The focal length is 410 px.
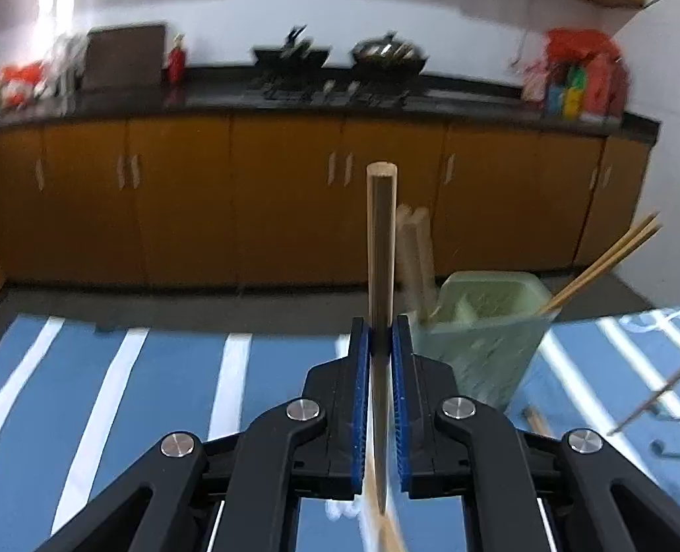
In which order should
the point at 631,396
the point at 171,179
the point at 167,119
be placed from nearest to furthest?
the point at 631,396 < the point at 167,119 < the point at 171,179

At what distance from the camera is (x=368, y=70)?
147.8cm

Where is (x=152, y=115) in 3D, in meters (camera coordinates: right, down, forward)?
(-0.649, -0.520, 1.199)

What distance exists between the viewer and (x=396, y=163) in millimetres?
1424

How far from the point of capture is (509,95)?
1.863 metres

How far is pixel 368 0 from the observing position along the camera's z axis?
5.139 feet

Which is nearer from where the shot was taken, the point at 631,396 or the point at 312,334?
the point at 631,396

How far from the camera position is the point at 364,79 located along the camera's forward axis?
1.525 meters

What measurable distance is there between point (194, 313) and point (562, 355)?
1.367m

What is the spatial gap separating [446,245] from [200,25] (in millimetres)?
1492

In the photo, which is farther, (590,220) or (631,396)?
(590,220)

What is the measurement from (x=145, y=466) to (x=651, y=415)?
1.734 feet

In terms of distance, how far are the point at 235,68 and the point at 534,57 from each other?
1557 millimetres

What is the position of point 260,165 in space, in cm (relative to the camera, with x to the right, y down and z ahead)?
(-27.9, -37.6, 135.5)

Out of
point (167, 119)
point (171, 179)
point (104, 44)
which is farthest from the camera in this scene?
point (104, 44)

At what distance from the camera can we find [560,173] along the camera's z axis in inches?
60.34

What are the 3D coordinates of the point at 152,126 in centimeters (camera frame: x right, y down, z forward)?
(-65.3, -48.5, 122.1)

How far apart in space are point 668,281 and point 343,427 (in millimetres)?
2157

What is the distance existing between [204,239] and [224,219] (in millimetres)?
113

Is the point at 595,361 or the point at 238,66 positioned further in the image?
the point at 238,66

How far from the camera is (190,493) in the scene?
0.058 meters

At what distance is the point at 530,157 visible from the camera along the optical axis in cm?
147.7

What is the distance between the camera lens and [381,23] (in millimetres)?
1631
